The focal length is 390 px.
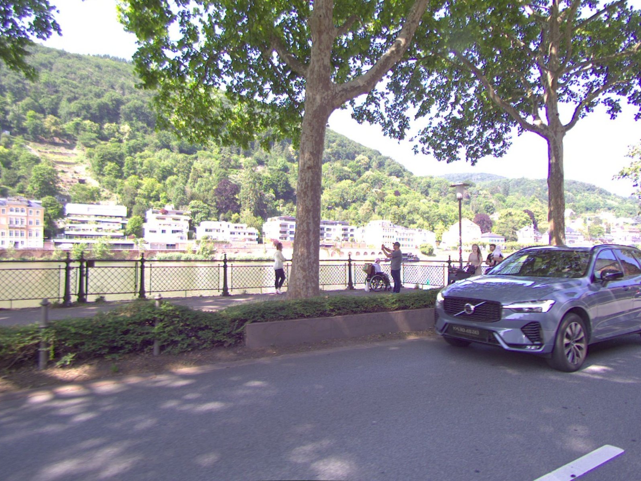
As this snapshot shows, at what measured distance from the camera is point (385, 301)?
7.38 m

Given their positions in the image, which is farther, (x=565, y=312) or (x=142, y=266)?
(x=142, y=266)

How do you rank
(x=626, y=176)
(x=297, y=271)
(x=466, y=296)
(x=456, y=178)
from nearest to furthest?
(x=466, y=296) → (x=297, y=271) → (x=456, y=178) → (x=626, y=176)

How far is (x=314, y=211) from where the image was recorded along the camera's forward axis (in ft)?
28.8

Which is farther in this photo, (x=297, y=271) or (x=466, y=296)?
(x=297, y=271)

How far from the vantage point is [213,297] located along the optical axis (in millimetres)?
10813

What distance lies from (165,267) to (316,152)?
585cm

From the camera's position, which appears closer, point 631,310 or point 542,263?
point 631,310

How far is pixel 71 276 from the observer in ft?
32.8

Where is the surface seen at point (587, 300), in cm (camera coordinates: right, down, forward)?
(361, 77, 550)

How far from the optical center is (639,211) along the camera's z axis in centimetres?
3852

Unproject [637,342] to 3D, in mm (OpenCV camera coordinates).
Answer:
(5221, 1609, 6704)

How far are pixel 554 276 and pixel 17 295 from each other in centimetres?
1094

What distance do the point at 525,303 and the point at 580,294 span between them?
2.57ft

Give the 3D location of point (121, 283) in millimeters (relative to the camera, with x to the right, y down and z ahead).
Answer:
(-5557, 1144, 10787)

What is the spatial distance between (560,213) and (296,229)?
10.5m

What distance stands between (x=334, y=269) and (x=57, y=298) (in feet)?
29.3

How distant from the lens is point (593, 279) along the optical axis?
5.88 metres

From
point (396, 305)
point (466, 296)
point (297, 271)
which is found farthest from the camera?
point (297, 271)

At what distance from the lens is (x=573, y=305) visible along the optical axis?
533cm

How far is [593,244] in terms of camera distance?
22.1 ft

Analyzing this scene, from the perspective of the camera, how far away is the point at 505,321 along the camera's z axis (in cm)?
556

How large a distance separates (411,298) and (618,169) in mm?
36543
